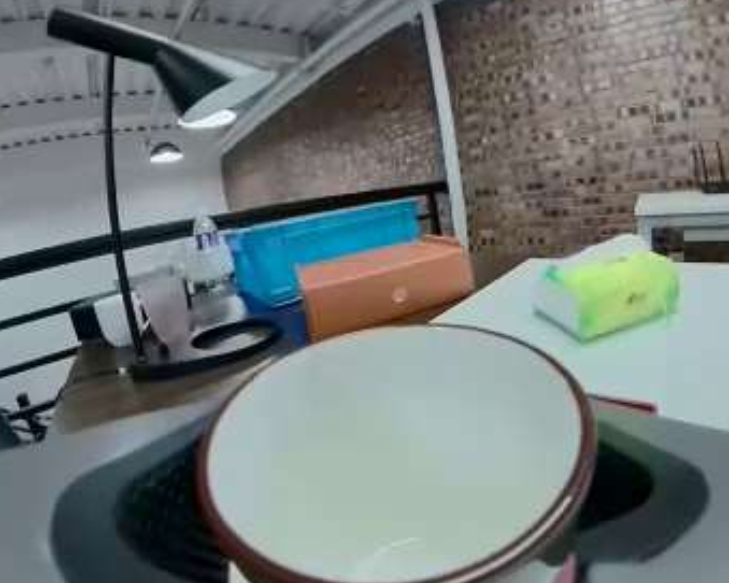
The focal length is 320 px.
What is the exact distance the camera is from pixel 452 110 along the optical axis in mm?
2107

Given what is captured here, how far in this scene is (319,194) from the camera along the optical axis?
3646mm

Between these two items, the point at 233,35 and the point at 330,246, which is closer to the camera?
the point at 330,246

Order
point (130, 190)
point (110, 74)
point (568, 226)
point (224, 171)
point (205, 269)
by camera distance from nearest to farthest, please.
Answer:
point (110, 74) < point (205, 269) < point (568, 226) < point (130, 190) < point (224, 171)

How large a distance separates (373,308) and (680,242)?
1.874 m

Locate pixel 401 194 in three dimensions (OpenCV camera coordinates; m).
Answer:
(0.230, -0.614, 1.985)

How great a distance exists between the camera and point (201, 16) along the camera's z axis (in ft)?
7.603

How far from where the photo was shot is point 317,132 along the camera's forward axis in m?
3.377

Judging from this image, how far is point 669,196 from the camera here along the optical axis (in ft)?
3.607

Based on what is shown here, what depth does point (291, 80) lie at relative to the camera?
3391 millimetres

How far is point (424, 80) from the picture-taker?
218.5cm

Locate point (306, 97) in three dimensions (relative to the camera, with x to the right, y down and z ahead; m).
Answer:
(-0.717, -2.245, 3.374)

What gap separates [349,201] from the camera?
1692 millimetres

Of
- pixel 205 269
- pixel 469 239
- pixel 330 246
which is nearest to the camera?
pixel 330 246

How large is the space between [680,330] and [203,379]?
497 mm

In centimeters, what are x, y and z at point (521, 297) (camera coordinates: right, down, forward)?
(20.6, 1.2, 40.0)

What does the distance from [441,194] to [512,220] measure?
0.598 meters

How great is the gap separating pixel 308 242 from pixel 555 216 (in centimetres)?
182.4

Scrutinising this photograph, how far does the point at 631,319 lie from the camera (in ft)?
0.843

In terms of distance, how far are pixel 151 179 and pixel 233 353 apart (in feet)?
18.596

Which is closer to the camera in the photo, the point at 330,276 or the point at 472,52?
the point at 330,276

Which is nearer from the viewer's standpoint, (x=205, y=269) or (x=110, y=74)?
(x=110, y=74)

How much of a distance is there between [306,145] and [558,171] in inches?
112.76
